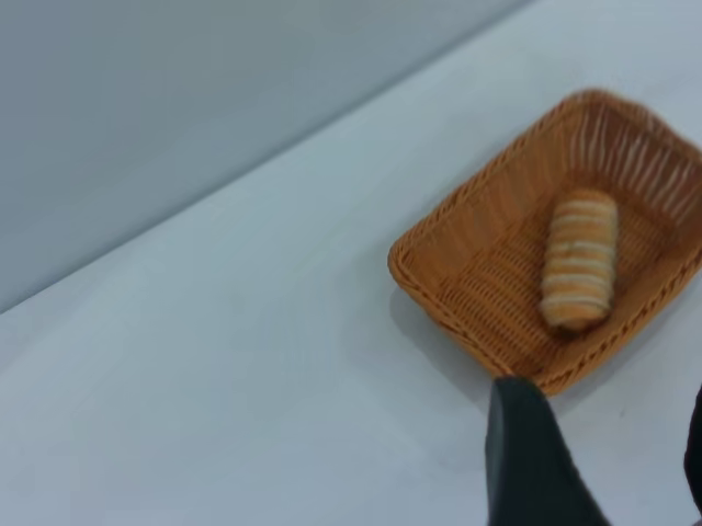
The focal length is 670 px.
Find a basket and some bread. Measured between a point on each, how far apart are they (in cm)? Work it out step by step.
Basket: at (471, 246), depth ≈ 68.4 cm
Bread: at (578, 261), depth ≈ 61.9 cm
Gap across the image ≈ 8.9 cm
Depth gap = 68.4 - 61.9 = 6.5 cm
Total distance = √(gap across the image² + depth gap²) = √(8.9² + 6.5²) = 11.0 cm
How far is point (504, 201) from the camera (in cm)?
68.5
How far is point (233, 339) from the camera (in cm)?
70.8
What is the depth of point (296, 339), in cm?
69.6
